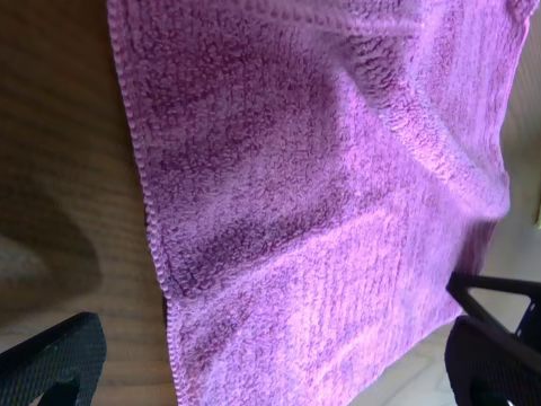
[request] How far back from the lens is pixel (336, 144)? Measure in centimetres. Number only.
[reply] 16
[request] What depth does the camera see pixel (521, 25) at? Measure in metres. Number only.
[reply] 0.26
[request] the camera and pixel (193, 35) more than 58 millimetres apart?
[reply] yep
